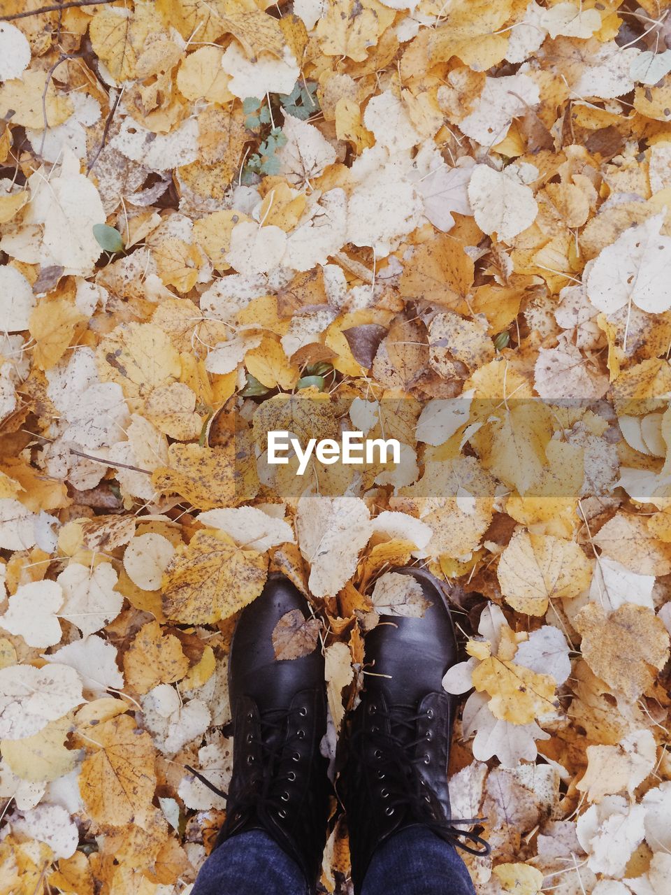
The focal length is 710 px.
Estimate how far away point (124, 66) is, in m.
0.70
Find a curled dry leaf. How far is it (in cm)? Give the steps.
Pixel: (211, 579)
Edge pixels: (163, 603), (262, 555)
Size in pixels = √((262 - 163)² + (603 - 555)²) = 110 px
Physical size ≈ 10.8 cm
Depth = focal length · physical size / size in pixels = 710 · 10.8 / 110 = 69.7 cm
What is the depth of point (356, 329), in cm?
71.0
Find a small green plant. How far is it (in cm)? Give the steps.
Pixel: (268, 128)
Edge pixels: (240, 180), (306, 82)
Size in pixels = √((306 - 240)² + (180 - 82)²) = 118 px
Physical size ≈ 11.9 cm
Depth = focal length · physical size / size in pixels = 710 · 11.9 / 118 = 71.6 cm
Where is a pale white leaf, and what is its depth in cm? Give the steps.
Pixel: (331, 539)
Edge pixels: (328, 595), (335, 498)
Size in pixels = √((335 - 328)² + (595 - 498)²) = 97 px
Physical size ≈ 9.6 cm
Depth = focal length · physical size / size in pixels = 710 · 9.6 / 97 = 70.3 cm
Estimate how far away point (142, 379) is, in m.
0.70
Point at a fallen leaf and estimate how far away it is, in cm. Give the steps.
Pixel: (119, 774)
Edge pixels: (118, 826), (120, 715)
Size in pixels = √((120 - 118)² + (826 - 715)²) = 111 px
Physical size ≈ 11.1 cm
Depth = focal length · physical size / size in pixels = 710 · 11.1 / 111 = 71.0 cm
